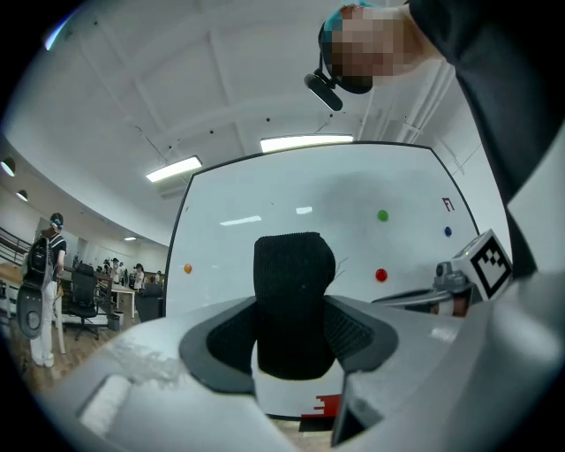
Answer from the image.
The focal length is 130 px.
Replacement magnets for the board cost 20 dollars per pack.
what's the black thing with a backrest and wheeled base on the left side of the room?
an office chair

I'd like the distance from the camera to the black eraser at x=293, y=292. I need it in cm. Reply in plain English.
That's 8.3 cm.

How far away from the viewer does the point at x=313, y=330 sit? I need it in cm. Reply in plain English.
The depth is 7.8 cm.

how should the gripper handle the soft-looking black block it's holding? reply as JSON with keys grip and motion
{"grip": "firm enough not to slip, without crushing it", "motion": "move smoothly and avoid hard knocks"}

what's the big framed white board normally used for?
writing and drawing with dry-erase markers

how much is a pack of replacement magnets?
A pack costs 20 dollars.

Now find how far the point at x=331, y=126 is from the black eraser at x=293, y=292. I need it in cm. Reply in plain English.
It's about 284.6 cm.

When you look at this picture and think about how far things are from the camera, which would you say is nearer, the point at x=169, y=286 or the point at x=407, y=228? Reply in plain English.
The point at x=407, y=228 is nearer.

